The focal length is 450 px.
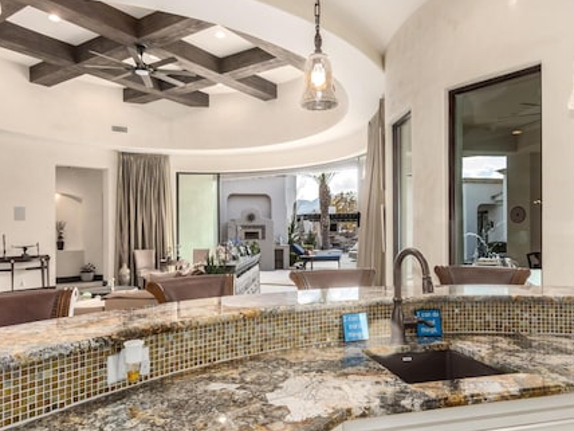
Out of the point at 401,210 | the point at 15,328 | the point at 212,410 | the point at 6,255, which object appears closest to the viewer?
the point at 212,410

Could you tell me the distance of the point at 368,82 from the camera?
482cm

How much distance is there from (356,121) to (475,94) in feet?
9.95

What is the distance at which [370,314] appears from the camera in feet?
5.90

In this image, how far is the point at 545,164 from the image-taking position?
2816 mm

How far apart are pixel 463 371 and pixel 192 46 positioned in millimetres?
5109

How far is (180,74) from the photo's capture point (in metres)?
6.04

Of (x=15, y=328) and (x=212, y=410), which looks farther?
(x=15, y=328)

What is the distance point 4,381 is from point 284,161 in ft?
25.5

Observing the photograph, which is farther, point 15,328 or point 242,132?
point 242,132

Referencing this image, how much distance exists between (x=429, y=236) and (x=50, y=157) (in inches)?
260

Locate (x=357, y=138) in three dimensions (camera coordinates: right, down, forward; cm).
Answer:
(115, -123, 728)

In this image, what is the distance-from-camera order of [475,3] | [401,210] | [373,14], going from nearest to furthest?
[475,3], [373,14], [401,210]

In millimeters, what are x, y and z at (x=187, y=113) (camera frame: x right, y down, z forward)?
(-1843, -1887, 8629)

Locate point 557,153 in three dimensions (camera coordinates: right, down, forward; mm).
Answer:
(1705, -387, 2748)

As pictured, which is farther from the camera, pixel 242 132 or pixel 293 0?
pixel 242 132

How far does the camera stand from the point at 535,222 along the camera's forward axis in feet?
9.70

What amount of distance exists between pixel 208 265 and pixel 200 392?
4054mm

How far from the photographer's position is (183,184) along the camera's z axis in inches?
364

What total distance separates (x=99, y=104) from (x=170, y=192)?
1.98 metres

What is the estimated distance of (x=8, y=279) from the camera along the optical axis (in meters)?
7.22

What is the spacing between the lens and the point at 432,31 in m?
3.60

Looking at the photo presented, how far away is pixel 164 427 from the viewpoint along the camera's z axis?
1.00 m
